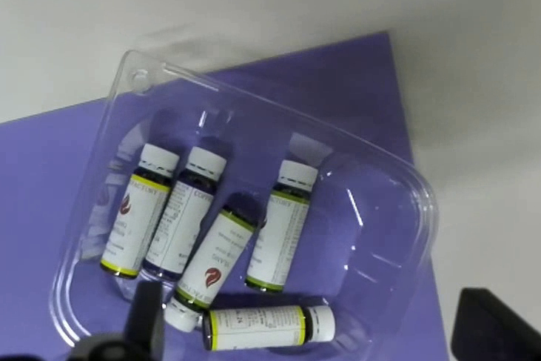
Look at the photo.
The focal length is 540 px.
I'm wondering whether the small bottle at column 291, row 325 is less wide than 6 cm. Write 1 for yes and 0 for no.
1

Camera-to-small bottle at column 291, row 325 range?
32.7 cm.

